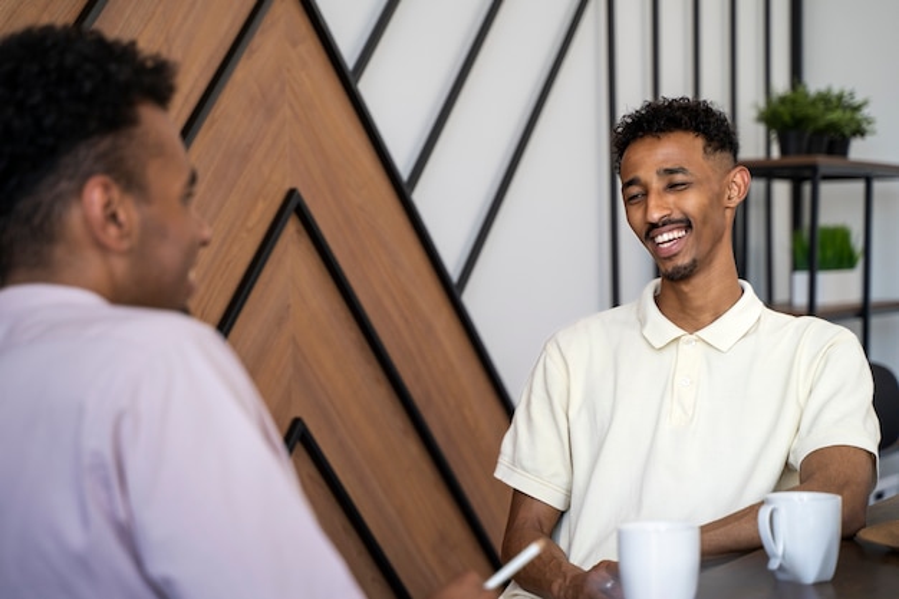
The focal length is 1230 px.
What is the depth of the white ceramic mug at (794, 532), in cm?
111.6
